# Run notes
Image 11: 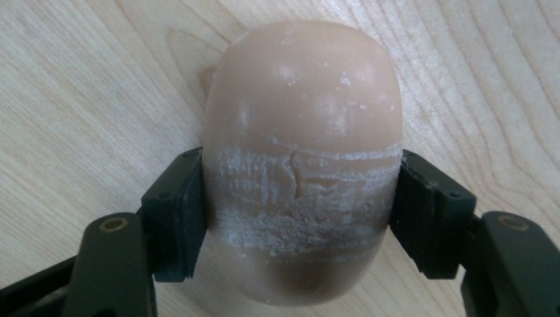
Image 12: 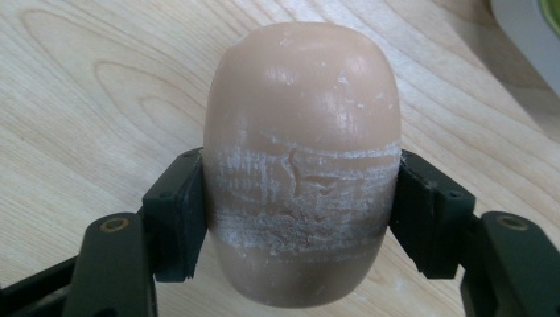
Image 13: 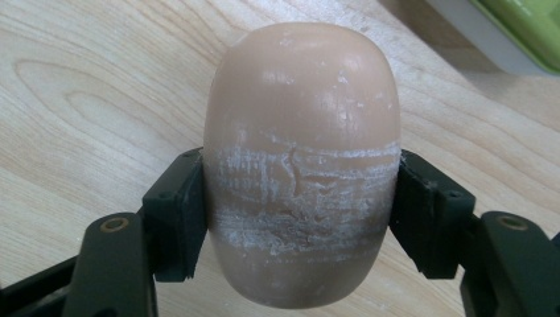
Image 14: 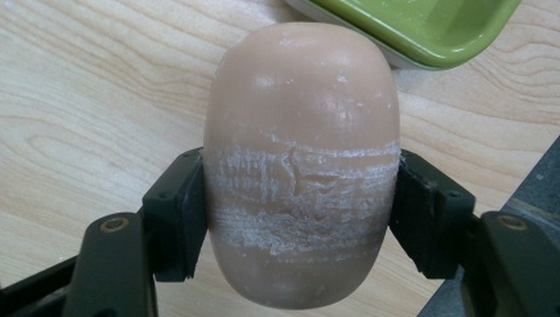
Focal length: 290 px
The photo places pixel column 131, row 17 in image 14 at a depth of 129 millimetres.
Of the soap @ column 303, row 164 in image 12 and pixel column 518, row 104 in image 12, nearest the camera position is the soap @ column 303, row 164 in image 12.
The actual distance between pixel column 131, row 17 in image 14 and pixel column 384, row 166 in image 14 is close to 127 millimetres.
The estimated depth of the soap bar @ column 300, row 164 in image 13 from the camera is 70 millimetres.
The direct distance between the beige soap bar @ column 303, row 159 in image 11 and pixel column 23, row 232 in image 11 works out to 116 millimetres.
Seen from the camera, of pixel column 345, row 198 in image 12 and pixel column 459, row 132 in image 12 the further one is pixel column 459, row 132 in image 12.
